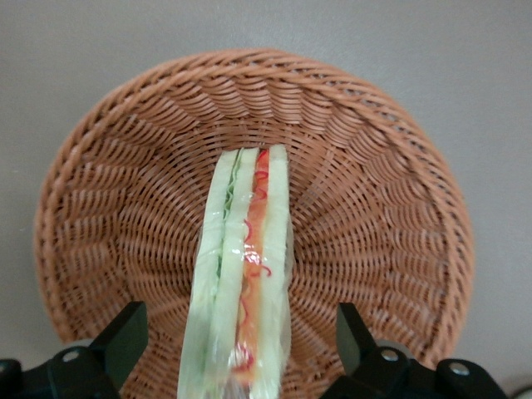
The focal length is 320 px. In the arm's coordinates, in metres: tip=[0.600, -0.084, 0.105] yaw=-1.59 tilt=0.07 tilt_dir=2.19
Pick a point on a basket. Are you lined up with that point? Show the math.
Basket: pixel (383, 243)
Going straight down, the gripper lands at: (244, 307)
Gap right in the image ≈ 0.097 m
Gap up in the image ≈ 0.002 m
Image right, in the arm's axes = (cos(yaw), sin(yaw)) = (cos(-1.59), sin(-1.59)) = (-0.019, -1.000)
Image up, in the arm's axes = (-sin(yaw), cos(yaw)) = (1.000, -0.019)
Move = gap right * image right + gap up * image up = 0.097 * (-0.019, -1.000) + 0.002 * (1.000, -0.019) = (0.000, -0.097) m
Target = tip + move = (0.600, -0.084) + (0.000, -0.097) = (0.600, -0.181) m
Distance to move = sqrt(0.000^2 + (-0.097)^2) = 0.097 m
Lined up (within 0.02 m)? 0.097 >= 0.02, so no
